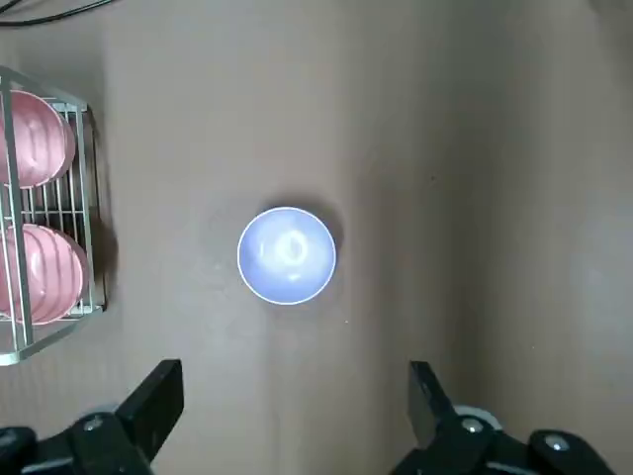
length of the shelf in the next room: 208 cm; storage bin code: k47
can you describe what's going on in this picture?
a round bluish-purple bowl sits near the middle of a plain greyish-brown surface. on the left there's a wire rack holding pink dishes, and two black gripper parts poke in at the bottom. a bit of dark cable shows in the top left corner.
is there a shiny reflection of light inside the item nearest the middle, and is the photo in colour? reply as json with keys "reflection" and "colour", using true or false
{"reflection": true, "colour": true}
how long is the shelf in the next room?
208 cm
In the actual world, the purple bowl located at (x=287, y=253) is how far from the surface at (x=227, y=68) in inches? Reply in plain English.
11.0 inches
